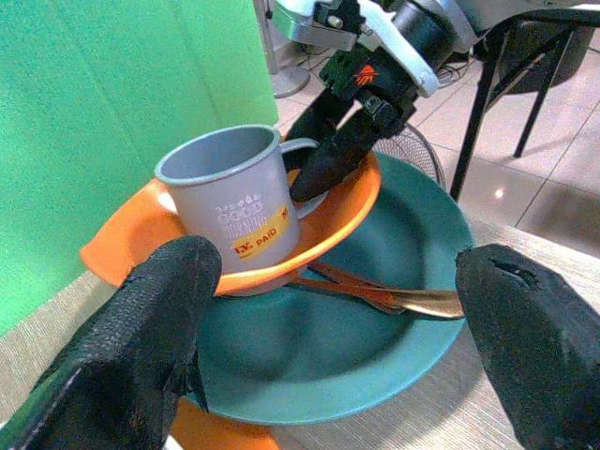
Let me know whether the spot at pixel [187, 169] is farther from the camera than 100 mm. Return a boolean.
True
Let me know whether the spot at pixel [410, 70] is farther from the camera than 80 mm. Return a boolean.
True
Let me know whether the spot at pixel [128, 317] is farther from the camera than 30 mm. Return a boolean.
True
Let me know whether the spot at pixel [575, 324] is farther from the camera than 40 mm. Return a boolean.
True
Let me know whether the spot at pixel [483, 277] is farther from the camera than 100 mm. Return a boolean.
False
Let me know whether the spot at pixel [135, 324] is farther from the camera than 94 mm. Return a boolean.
False
